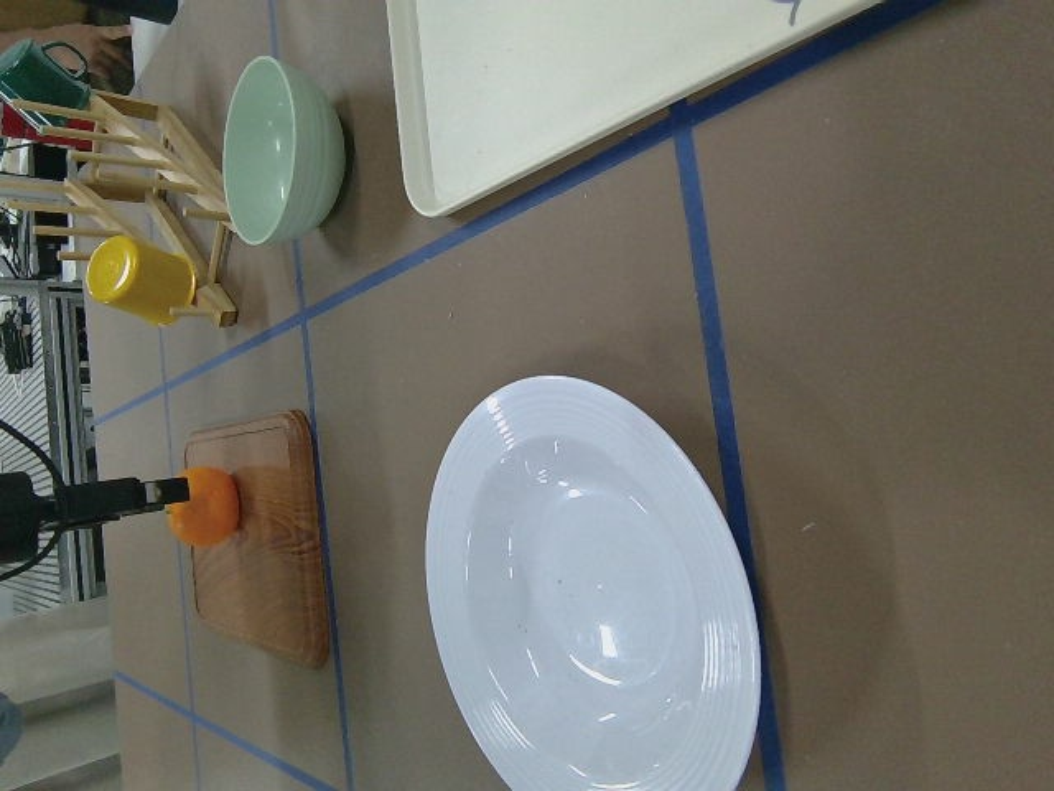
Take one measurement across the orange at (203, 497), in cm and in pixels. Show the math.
True span ~ 7.4 cm
Opposite edges: (203, 467), (203, 546)
Span in pixels = 546 - 467 = 79 px
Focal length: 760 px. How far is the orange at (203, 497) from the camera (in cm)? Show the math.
Distance = focal length * true span / span in pixels = 760 * 7.4 / 79 = 71.2 cm
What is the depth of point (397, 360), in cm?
53.0
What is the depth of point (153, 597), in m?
1.008
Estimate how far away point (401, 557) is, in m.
0.535
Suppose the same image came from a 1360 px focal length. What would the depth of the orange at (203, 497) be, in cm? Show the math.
Distance = focal length * true span / span in pixels = 1360 * 7.4 / 79 = 127.4 cm
